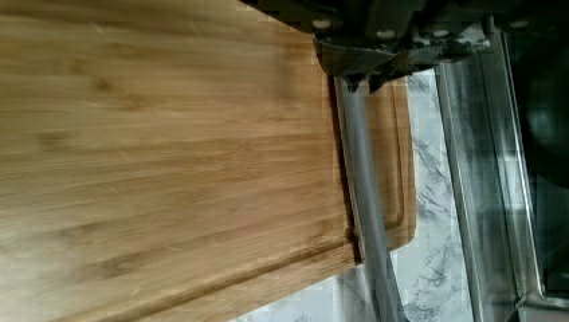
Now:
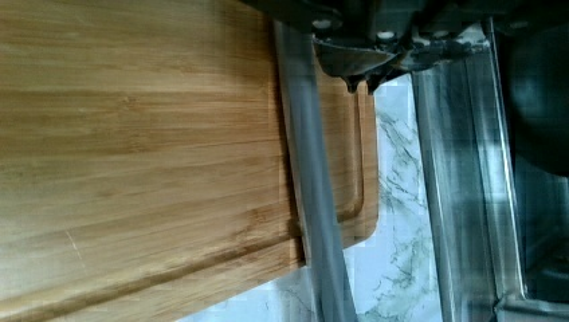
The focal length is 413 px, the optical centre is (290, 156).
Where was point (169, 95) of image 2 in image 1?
[268, 138]
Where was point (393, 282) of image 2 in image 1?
[428, 280]
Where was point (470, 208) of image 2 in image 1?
[492, 218]
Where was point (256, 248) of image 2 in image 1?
[326, 249]
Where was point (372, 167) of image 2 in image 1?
[410, 185]
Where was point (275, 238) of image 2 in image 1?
[339, 241]
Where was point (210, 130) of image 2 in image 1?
[294, 162]
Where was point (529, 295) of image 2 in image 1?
[547, 294]
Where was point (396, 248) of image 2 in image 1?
[430, 252]
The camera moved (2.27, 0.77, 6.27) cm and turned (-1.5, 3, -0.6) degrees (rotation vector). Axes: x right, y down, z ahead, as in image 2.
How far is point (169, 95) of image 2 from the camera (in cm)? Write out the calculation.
In image 1: (268, 138)
Lens distortion: small
Corrected for the turn = (268, 138) rotated by (1.5, -3, 0.6) degrees = (246, 127)
Shift in x = 246 - 169 = 77 px
Pixels from centre = 246 - 290 = -44 px
Depth = (focal length · move right - pixels from centre · move ahead) / shift = (413 · 2.27 - (-44) · 6.27) / 77 = (937.51 - (-275.88)) / 77 = 1213.39 / 77 = 15.8 cm
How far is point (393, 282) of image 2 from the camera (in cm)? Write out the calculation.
In image 1: (428, 280)
Lens distortion: small
Corrected for the turn = (428, 280) rotated by (1.5, -3, 0.6) degrees = (402, 268)
Shift in y = 268 - 282 = -14 px
Pixels from centre = 268 - 156 = 112 px
Depth = (focal length · move down - pixels from centre · move ahead) / shift = (413 · 0.77 - 112 · 6.27) / (-14) = (318.01 - 702.24) / (-14) = -384.23 / (-14) = 27.4 cm
